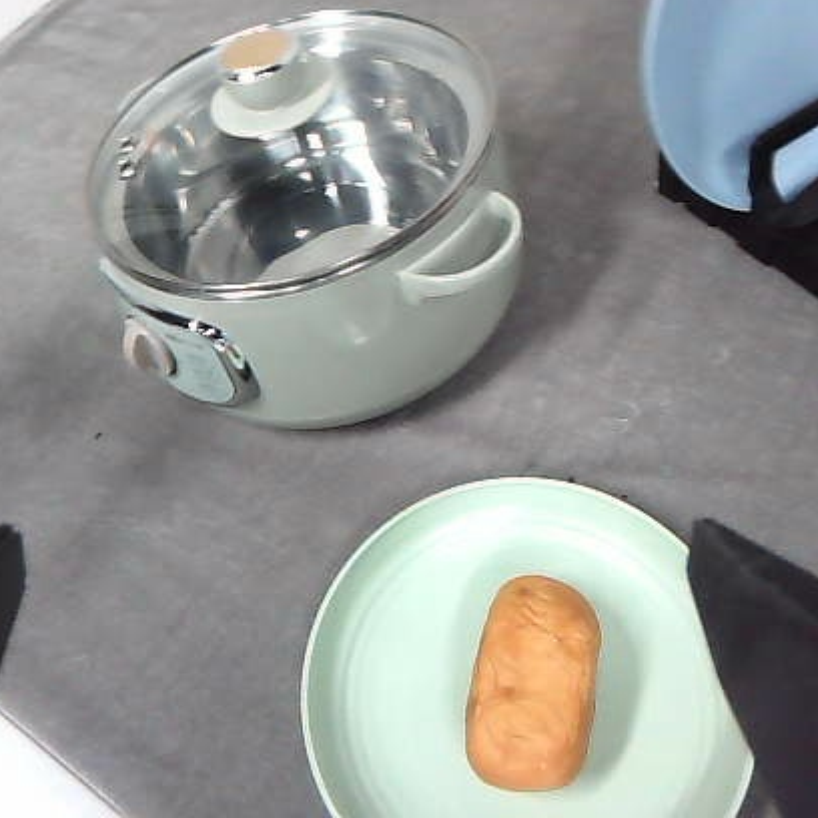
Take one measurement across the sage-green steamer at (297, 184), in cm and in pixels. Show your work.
Actual size ≈ 22.2 cm
Opposite edges: (261, 25), (352, 422)
Apparent size = √((352 − 261)² + (422 − 25)²) = 407 px
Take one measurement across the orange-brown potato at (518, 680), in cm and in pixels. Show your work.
Actual size ≈ 5.0 cm
Opposite edges: (474, 673), (595, 693)
Apparent size = √((595 − 474)² + (693 − 673)²) = 123 px
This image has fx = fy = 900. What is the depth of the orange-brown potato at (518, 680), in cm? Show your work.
Depth = focal length × actual size / apparent size = 900 × 5.0 / 123 = 36.6 cm
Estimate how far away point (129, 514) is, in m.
0.54
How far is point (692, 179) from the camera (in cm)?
53.6
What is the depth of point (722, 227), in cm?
57.6
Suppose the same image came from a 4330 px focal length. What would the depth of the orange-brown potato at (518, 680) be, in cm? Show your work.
Depth = focal length × actual size / apparent size = 4330 × 5.0 / 123 = 176.0 cm
